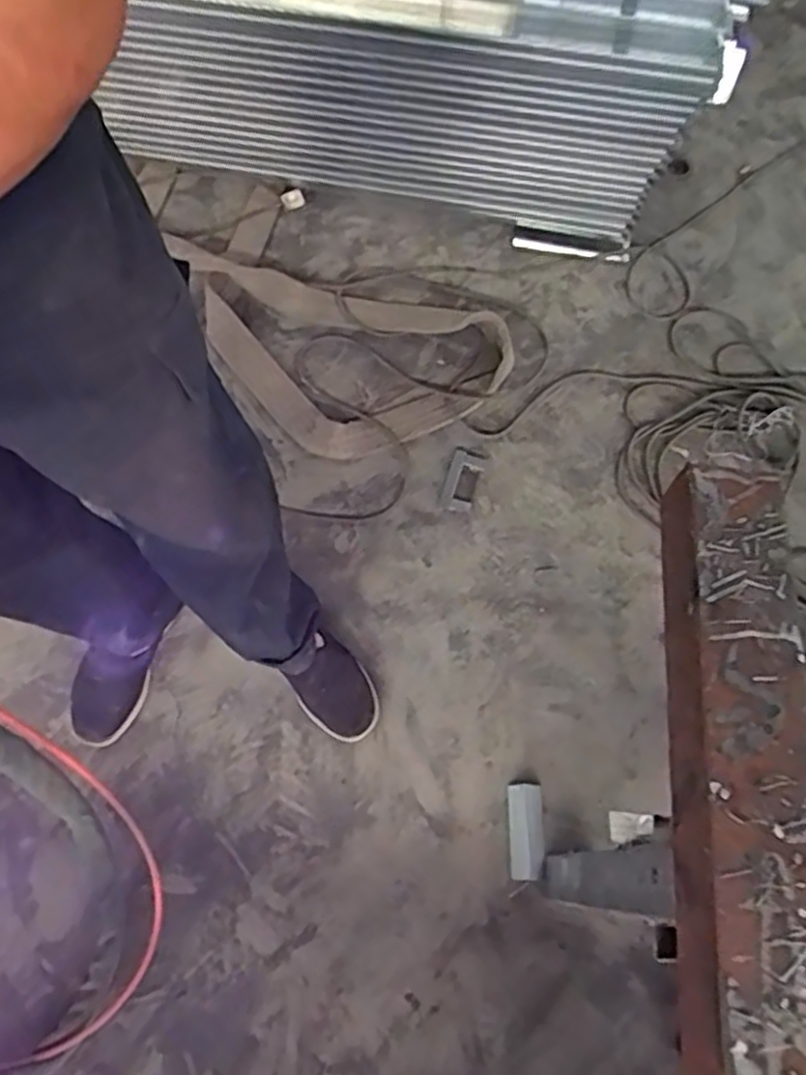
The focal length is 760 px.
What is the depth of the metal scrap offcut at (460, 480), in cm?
135.2
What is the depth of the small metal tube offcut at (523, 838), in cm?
112.5
